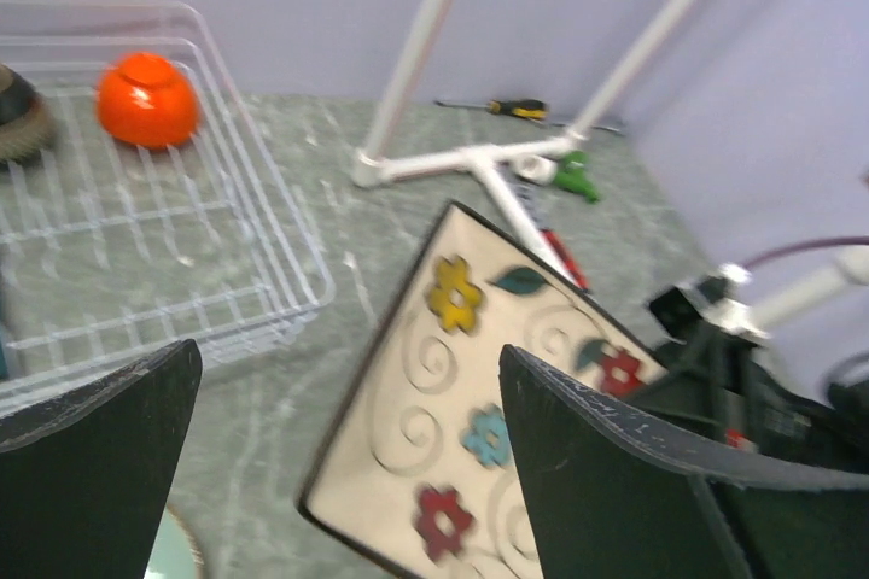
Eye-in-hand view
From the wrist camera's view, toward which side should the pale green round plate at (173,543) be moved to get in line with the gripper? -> right
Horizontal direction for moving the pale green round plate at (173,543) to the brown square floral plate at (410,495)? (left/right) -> right
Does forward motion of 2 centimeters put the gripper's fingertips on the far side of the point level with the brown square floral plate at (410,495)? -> yes
